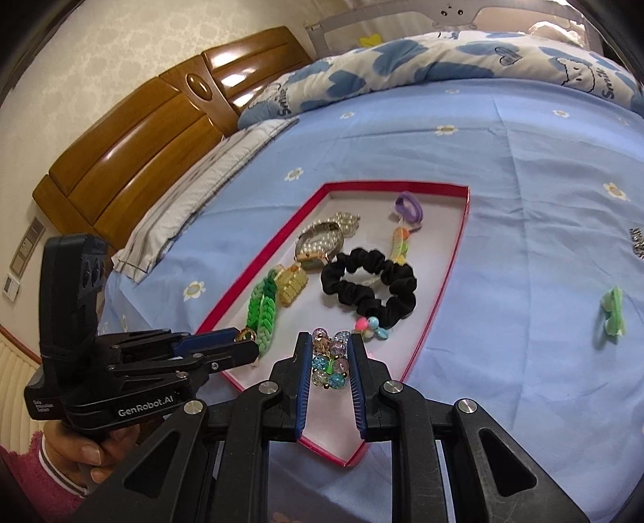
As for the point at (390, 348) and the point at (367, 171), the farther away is the point at (367, 171).
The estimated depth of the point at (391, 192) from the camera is 11.8in.
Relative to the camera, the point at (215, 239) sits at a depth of 17.4in.
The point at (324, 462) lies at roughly 5.5in from the camera.
